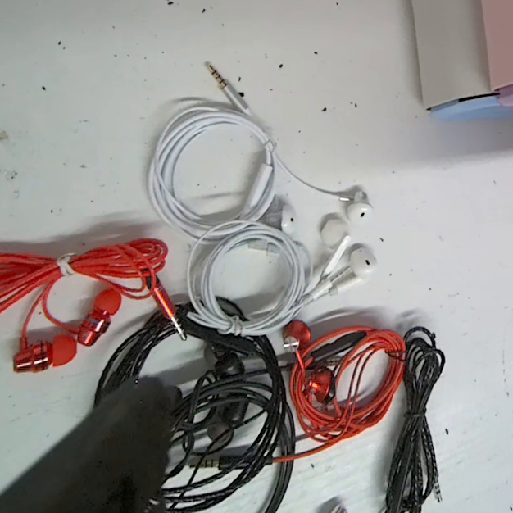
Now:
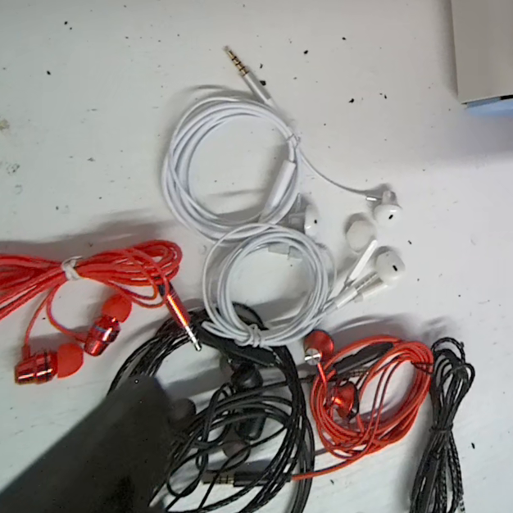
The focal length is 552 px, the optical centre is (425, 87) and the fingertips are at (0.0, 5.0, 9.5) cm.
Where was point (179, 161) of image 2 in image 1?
[164, 166]
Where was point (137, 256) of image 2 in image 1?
[126, 252]
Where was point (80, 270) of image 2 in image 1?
[74, 265]
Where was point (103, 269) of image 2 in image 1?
[95, 263]
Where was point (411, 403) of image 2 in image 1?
[386, 390]
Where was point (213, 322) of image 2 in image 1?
[197, 312]
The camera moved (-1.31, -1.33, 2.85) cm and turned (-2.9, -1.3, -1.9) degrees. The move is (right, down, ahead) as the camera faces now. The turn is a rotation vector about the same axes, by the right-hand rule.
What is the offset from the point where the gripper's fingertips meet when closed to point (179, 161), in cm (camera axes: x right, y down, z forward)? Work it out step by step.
Same point in image 1: (164, 166)
Lens distortion: small
Corrected for the turn = (164, 166) rotated by (2.9, 1.3, 1.9) degrees = (179, 129)
Disparity in y = 129 - 161 = -32 px
Pixels from centre = 129 - 87 = 42 px
Depth = (focal length * move down - pixels from centre * move ahead) / disparity = (552 * (-1.33) - 42 * 2.85) / (-32) = (-734.16 - 119.7) / (-32) = -853.86 / (-32) = 26.7 cm
Right of the camera ≈ -11.9 cm
Down from the camera ≈ 3.4 cm
From the fingertips = (right, down, depth) - fingertips = (-11.9, 3.4, 26.7) - (0.0, 5.0, 9.5) = (-11.9, -1.6, 17.2) cm
Between the fingers? no
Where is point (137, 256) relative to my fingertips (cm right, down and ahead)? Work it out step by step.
Same point in image 1: (126, 252)
Lens distortion: small
Corrected for the turn = (126, 252) rotated by (2.9, 1.3, 1.9) degrees = (141, 211)
Disparity in y = 211 - 256 = -45 px
Pixels from centre = 211 - 87 = 124 px
Depth = (focal length * move down - pixels from centre * move ahead) / disparity = (552 * (-1.33) - 124 * 2.85) / (-45) = (-734.16 - 353.4) / (-45) = -1087.56 / (-45) = 24.2 cm
Right of the camera ≈ -12.6 cm
Down from the camera ≈ 7.0 cm
From the fingertips = (right, down, depth) - fingertips = (-12.6, 7.0, 24.2) - (0.0, 5.0, 9.5) = (-12.6, 2.0, 14.7) cm
Between the fingers? no
